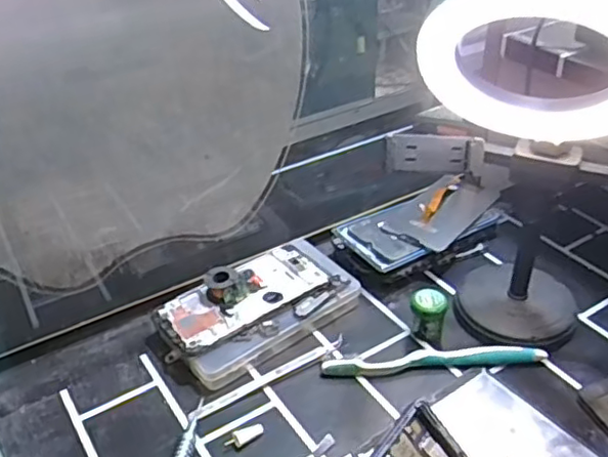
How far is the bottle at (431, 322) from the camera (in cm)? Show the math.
Edge pixels: (433, 287), (433, 347)
True span parallel to the image plane ≈ 5.3 cm
Apparent span = 347 − 287 = 60 px
Focal length ≈ 650 px
Depth = focal length × true span ÷ apparent span = 650 × 5.3 ÷ 60 = 57.4 cm
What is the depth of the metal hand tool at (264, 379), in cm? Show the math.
Edge pixels: (199, 414), (342, 341)
True span parallel to the image plane ≈ 13.3 cm
Apparent span = √((342 − 199)² + (414 − 341)²) = 161 px
Depth = focal length × true span ÷ apparent span = 650 × 13.3 ÷ 161 = 53.7 cm
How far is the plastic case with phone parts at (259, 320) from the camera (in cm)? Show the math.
Edge pixels: (166, 363), (335, 262)
True span parallel to the image plane ≈ 17.7 cm
Apparent span = √((335 − 166)² + (363 − 262)²) = 197 px
Depth = focal length × true span ÷ apparent span = 650 × 17.7 ÷ 197 = 58.4 cm
